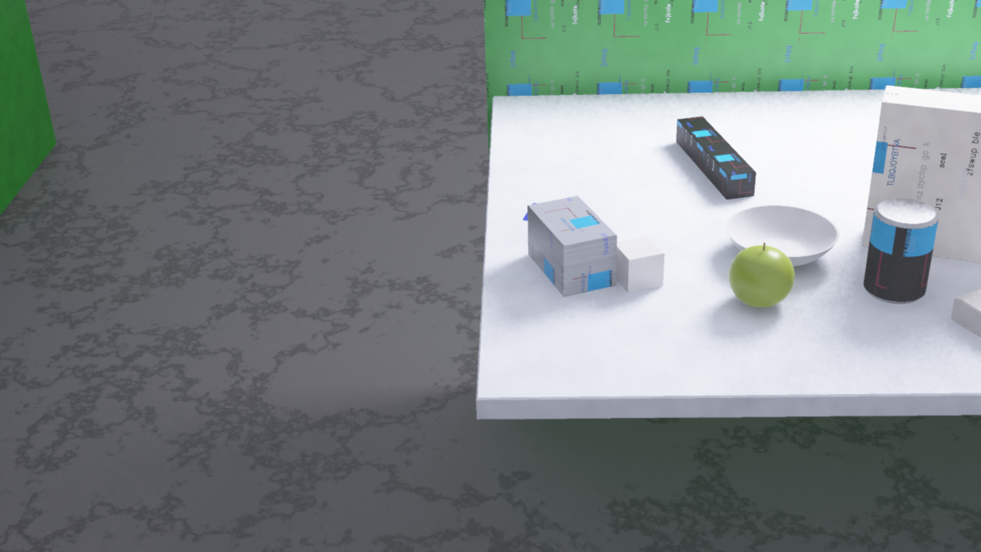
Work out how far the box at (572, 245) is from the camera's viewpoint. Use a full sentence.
The picture puts the box at (572, 245) at a depth of 1.51 m.

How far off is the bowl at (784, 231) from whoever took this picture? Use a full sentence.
In camera coordinates, the bowl at (784, 231) has a depth of 1.65 m.

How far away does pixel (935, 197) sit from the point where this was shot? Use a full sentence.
Relative to the camera, pixel (935, 197) sits at a depth of 1.56 m.

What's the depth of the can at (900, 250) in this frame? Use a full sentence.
Measured from the camera, the can at (900, 250) is 1.46 m away.

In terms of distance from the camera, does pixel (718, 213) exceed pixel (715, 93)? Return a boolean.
False

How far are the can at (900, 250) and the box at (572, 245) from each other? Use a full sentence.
The vector from the can at (900, 250) to the box at (572, 245) has a length of 0.39 m.

